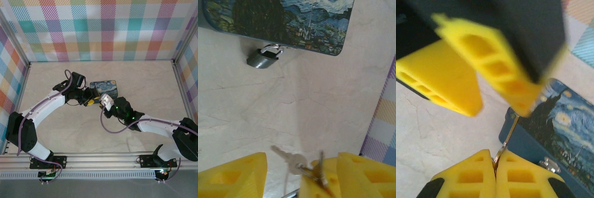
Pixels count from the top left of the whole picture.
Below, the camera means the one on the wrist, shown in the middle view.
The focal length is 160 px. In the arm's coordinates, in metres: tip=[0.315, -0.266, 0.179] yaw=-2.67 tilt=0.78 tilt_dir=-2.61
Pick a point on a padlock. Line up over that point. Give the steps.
Padlock: pixel (264, 59)
Where the gripper would land: (209, 92)
Error right in the image ≈ 0.062 m
Error up in the image ≈ 0.036 m
Image right, in the arm's axes = (cos(yaw), sin(yaw)) = (cos(-2.67), sin(-2.67)) = (-0.891, -0.454)
Image up, in the arm's axes = (-sin(yaw), cos(yaw)) = (0.454, -0.891)
Move = error right × image right + error up × image up = 0.062 × (-0.891, -0.454) + 0.036 × (0.454, -0.891) = (-0.039, -0.060) m
Target = tip + move = (0.315, -0.266) + (-0.039, -0.060) = (0.276, -0.326) m
Distance to move = √((-0.039)² + (-0.060)²) = 0.072 m
Already lined up (within 0.02 m)? 0.072 ≥ 0.02, so no
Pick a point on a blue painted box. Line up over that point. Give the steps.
Blue painted box: pixel (295, 20)
Where the gripper would land: (209, 92)
Error right in the image ≈ 0.069 m
Error up in the image ≈ 0.077 m
Image right, in the arm's axes = (cos(yaw), sin(yaw)) = (cos(-2.67), sin(-2.67)) = (-0.891, -0.454)
Image up, in the arm's axes = (-sin(yaw), cos(yaw)) = (0.454, -0.891)
Move = error right × image right + error up × image up = 0.069 × (-0.891, -0.454) + 0.077 × (0.454, -0.891) = (-0.027, -0.100) m
Target = tip + move = (0.315, -0.266) + (-0.027, -0.100) = (0.288, -0.366) m
Distance to move = √((-0.027)² + (-0.100)²) = 0.104 m
Already lined up (within 0.02 m)? 0.104 ≥ 0.02, so no
